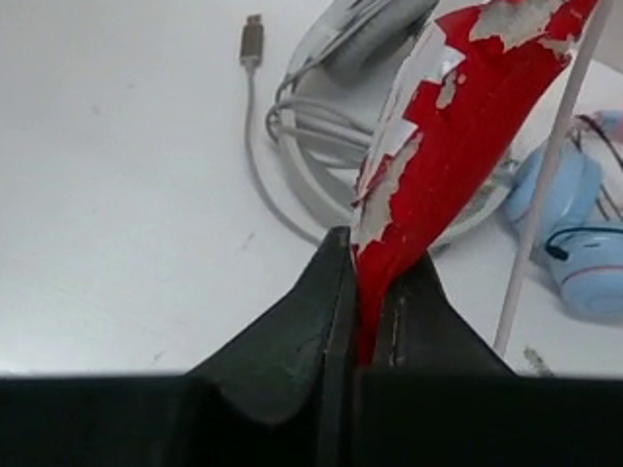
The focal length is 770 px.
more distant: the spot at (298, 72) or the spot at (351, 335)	The spot at (298, 72).
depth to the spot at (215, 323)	54.9 centimeters.
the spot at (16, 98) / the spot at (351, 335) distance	54.9 centimeters.
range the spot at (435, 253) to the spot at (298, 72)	17.4 centimeters.
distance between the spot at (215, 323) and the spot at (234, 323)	1.3 centimeters.
